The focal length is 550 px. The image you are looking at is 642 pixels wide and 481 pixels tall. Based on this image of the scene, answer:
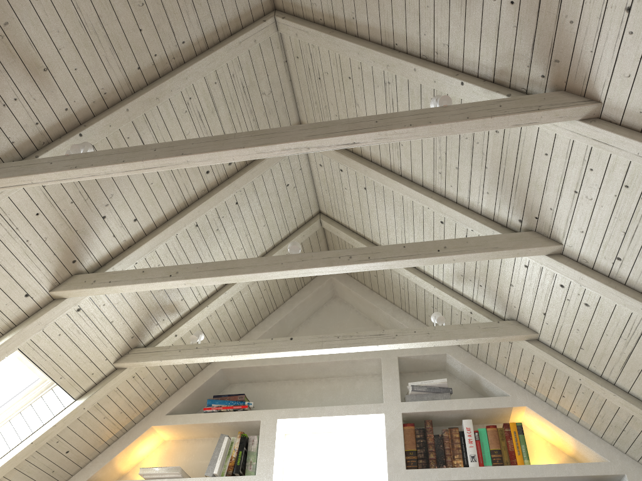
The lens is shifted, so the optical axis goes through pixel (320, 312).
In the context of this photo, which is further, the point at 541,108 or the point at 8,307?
the point at 8,307

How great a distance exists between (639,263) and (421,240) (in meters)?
1.06

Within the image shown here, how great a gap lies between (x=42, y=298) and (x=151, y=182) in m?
0.68

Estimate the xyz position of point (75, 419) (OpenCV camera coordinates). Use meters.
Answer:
(-1.28, 0.56, 2.88)

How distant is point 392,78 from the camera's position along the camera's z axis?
2.15 m

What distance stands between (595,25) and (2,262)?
7.14 feet

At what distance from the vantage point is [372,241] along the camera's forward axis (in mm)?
3119

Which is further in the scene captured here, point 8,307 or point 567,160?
point 8,307

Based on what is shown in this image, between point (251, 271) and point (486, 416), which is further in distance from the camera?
point (486, 416)

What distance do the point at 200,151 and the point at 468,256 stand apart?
1069 millimetres

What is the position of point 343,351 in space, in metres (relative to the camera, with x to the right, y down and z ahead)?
(0.11, 0.19, 2.71)

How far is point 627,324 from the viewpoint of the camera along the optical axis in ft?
6.90

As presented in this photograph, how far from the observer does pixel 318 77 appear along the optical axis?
249cm

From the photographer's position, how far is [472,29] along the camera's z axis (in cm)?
175

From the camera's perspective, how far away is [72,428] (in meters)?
2.90

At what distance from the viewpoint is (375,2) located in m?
1.96

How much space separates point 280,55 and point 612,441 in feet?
7.99

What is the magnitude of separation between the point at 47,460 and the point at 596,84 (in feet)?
9.71

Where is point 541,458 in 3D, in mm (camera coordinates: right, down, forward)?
(1175, 783, 2940)

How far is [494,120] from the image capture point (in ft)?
5.42

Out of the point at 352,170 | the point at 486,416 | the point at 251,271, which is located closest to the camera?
the point at 251,271

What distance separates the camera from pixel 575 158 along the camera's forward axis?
5.86 feet

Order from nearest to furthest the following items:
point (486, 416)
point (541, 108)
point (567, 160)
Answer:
point (541, 108) → point (567, 160) → point (486, 416)
